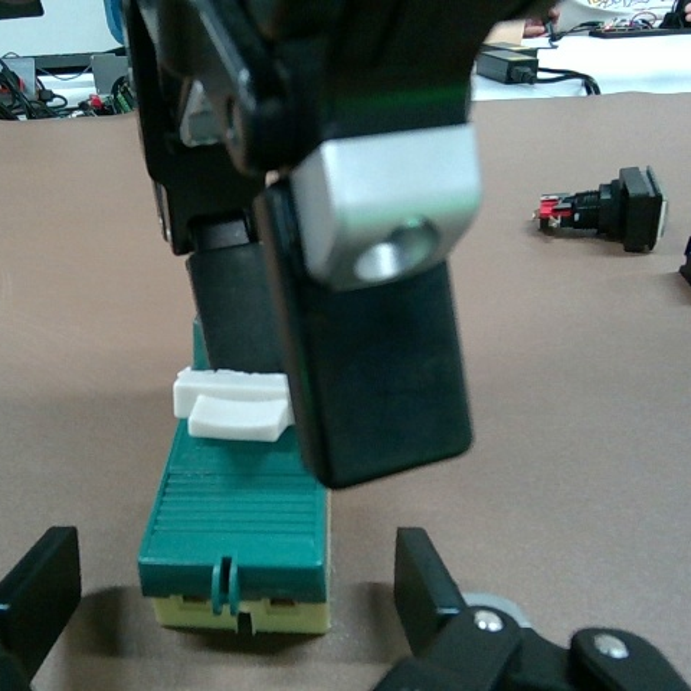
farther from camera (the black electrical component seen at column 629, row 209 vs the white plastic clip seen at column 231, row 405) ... The black electrical component.
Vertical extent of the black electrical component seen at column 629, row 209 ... 3.2 cm.
